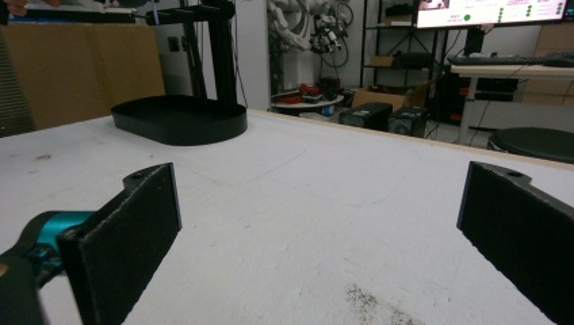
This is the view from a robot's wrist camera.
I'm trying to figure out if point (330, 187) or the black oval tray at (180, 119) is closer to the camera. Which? Point (330, 187).
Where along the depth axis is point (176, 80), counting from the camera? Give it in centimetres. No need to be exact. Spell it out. Two hundred forty-three centimetres.
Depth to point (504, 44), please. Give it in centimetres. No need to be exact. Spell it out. Two hundred forty-two centimetres.
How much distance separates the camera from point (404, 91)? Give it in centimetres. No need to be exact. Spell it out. Two hundred forty-eight centimetres.
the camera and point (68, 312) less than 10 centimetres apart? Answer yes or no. No.
